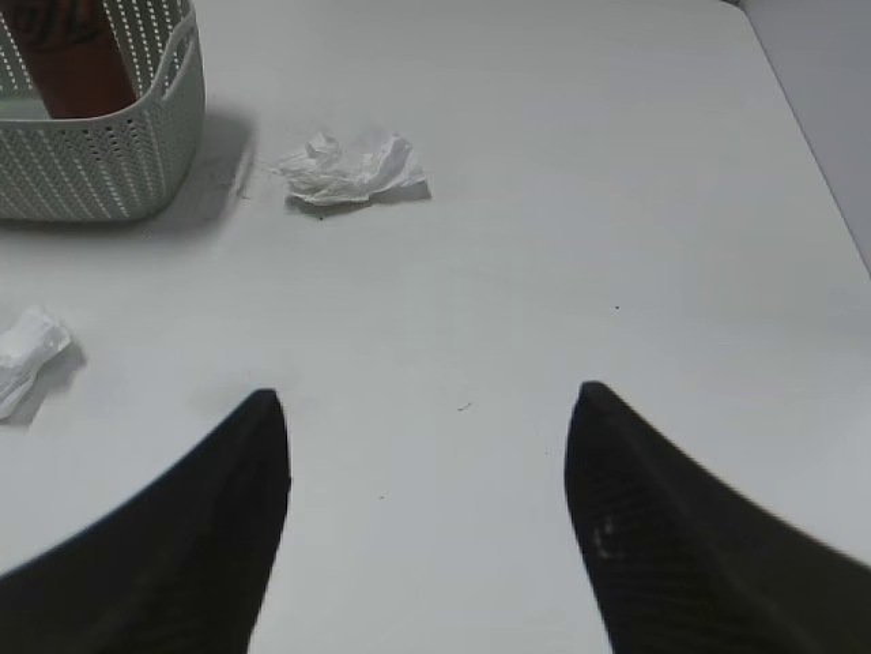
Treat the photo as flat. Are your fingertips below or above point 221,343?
below
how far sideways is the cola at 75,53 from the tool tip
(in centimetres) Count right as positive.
-19.4
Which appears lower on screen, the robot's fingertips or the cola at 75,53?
the robot's fingertips
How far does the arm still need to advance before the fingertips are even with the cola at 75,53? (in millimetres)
308
